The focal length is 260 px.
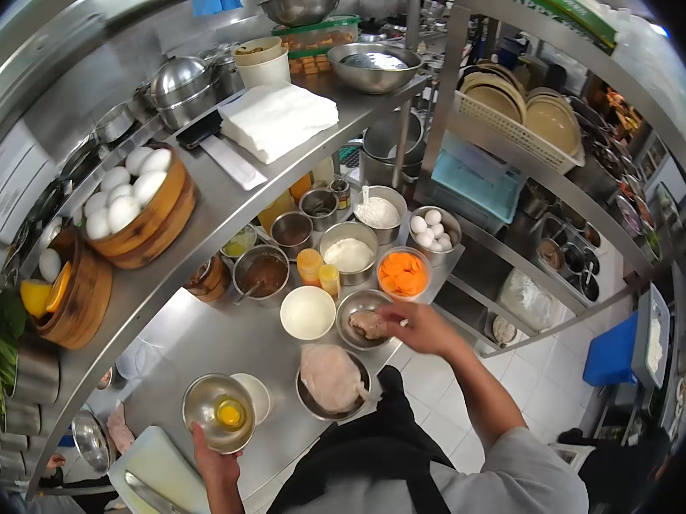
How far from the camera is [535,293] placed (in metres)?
0.954

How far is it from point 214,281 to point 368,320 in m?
0.434

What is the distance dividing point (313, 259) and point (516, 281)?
891 mm

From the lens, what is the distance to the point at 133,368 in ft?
1.910

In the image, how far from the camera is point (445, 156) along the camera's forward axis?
77.8cm

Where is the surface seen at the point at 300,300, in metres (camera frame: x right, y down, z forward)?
(-0.107, 0.110, 0.655)

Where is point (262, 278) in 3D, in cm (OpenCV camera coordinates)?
(-22.6, 6.0, 71.4)

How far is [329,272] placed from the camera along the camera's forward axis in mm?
602

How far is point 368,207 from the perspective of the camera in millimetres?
774

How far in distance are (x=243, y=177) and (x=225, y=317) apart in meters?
0.535

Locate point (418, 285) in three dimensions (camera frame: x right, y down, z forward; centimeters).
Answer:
(20.1, 7.5, 67.6)

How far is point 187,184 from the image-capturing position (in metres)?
0.273

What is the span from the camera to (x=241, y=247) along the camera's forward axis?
729mm

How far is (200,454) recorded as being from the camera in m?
0.300

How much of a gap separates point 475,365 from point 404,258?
0.377m

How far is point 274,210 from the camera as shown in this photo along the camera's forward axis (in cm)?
73.5
